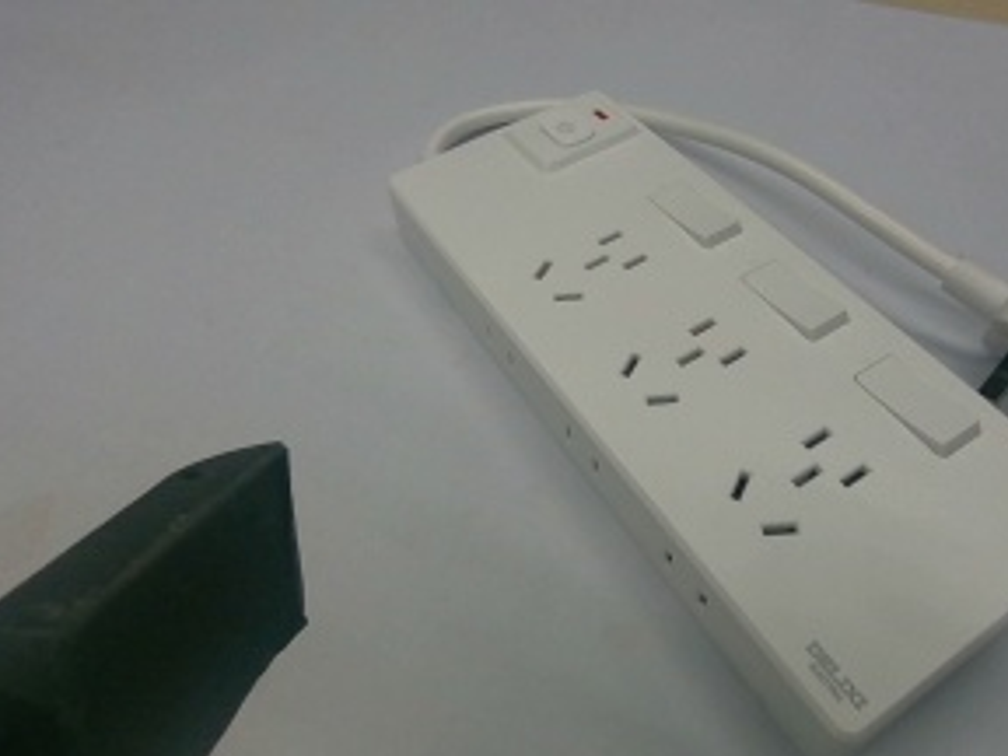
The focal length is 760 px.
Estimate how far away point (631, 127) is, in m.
0.26
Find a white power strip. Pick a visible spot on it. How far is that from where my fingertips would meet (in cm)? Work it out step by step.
Where the fingertips would meet: pixel (653, 463), depth ≈ 11.2 cm
White power strip: pixel (824, 484), depth ≈ 17.4 cm
Ahead = object depth - fingertip depth = 17.4 - 11.2 = 6.2 cm
Right of the fingertips ≈ 4.4 cm
Down from the fingertips ≈ 0.9 cm
Straight-line distance = √(ahead² + right² + down²) = √(6.2² + 4.4² + 0.9²) = 7.7 cm
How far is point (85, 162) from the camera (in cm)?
30.8
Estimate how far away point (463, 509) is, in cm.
20.4
